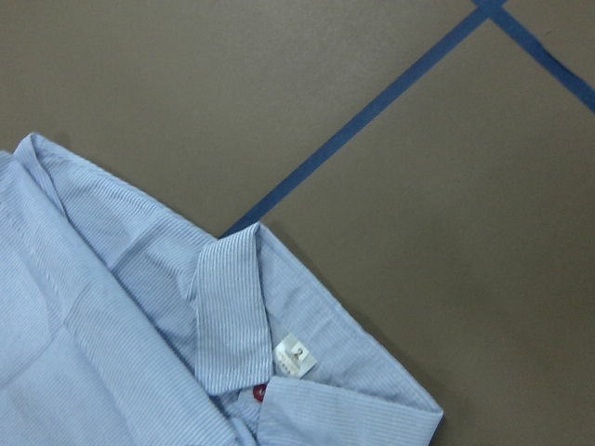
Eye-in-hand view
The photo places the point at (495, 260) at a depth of 26 centimeters.
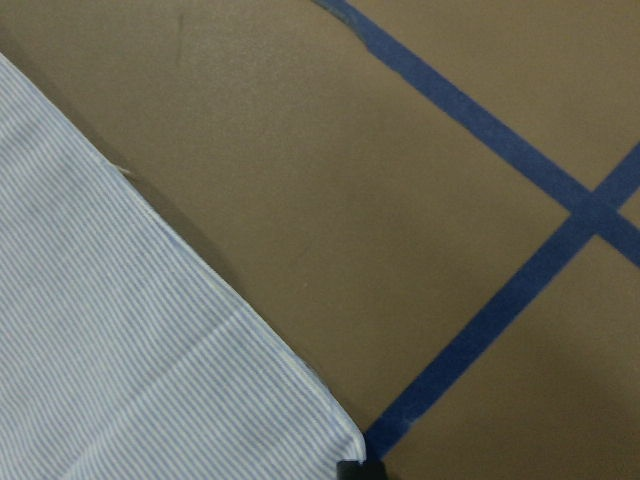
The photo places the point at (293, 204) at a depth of 18 centimeters.
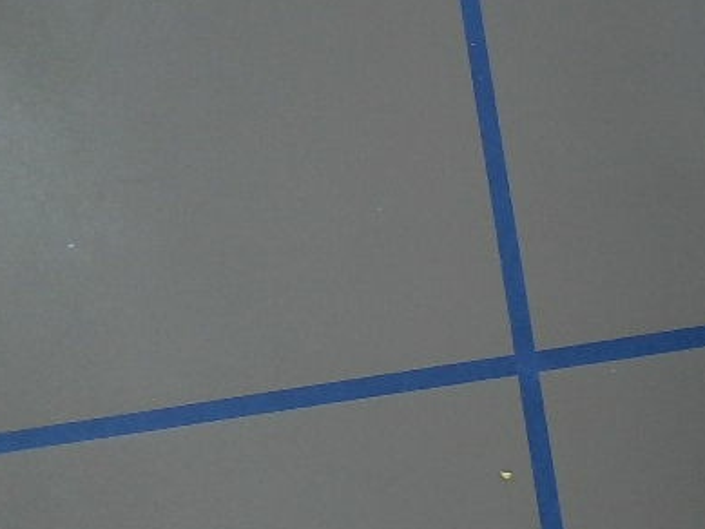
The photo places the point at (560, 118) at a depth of 41 centimeters.
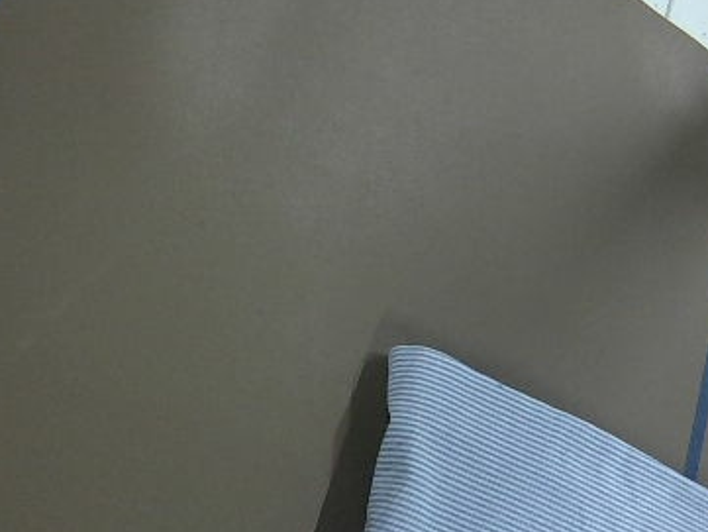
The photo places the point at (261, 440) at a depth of 34 centimeters.
